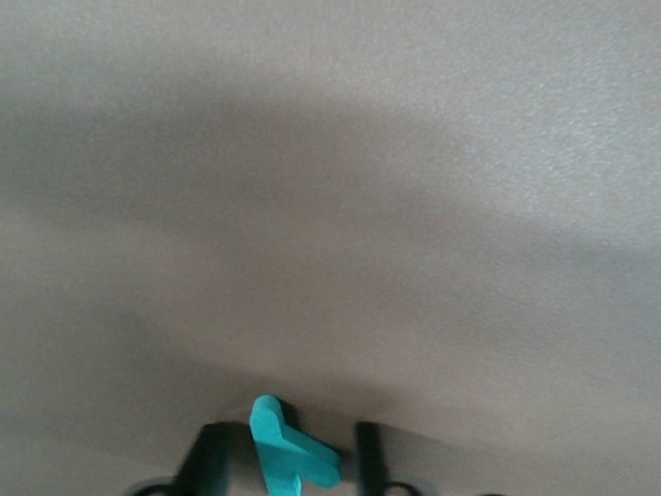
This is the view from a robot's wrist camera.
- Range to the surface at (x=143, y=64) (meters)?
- Around 0.132 m
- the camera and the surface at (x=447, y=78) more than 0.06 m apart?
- Yes
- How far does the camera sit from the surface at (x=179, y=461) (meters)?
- Around 0.157 m
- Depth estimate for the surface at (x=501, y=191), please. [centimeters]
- Around 13.6 cm
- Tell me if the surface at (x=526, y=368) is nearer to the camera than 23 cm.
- Yes
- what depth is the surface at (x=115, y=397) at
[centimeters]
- Around 15.3 cm
